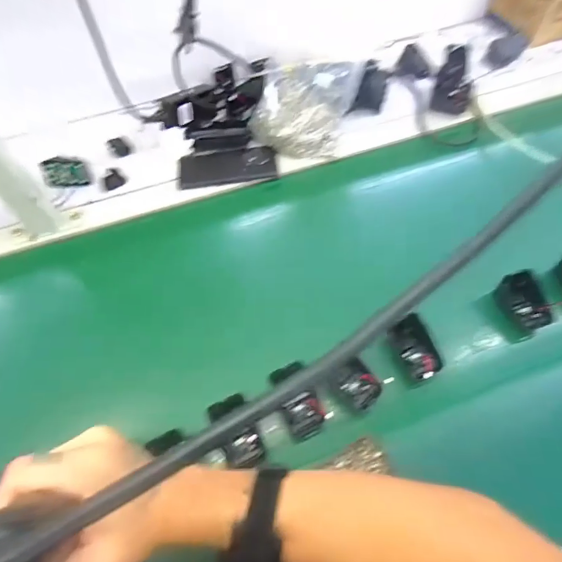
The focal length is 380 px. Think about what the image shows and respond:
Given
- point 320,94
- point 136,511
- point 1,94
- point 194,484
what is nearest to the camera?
point 136,511

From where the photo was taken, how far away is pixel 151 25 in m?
0.64

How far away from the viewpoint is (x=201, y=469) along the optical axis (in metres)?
0.28

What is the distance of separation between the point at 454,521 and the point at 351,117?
23.62 inches

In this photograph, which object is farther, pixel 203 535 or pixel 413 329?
pixel 413 329

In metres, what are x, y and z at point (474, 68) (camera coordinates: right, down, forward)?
(0.363, -0.400, 0.715)

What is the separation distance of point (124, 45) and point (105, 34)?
30mm

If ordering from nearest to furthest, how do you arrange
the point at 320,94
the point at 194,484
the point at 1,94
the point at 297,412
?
the point at 194,484 < the point at 297,412 < the point at 1,94 < the point at 320,94

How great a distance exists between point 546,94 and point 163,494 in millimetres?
909

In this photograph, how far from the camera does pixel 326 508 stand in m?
0.26

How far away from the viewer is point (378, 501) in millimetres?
263

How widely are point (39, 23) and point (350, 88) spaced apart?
45.0 cm

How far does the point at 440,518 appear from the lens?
0.25 m

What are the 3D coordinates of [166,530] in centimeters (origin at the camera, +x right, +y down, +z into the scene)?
(-7.2, 15.9, 24.1)

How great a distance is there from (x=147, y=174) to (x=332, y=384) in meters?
0.44

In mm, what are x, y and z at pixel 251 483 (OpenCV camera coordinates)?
(-21, 144, 272)

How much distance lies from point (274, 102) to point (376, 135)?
0.621ft

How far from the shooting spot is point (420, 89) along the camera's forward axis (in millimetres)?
679

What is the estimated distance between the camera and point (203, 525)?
0.25 meters

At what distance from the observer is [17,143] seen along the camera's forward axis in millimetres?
550

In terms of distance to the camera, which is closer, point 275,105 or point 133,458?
point 133,458

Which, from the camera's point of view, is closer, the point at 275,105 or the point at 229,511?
the point at 229,511

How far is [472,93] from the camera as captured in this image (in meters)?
0.66
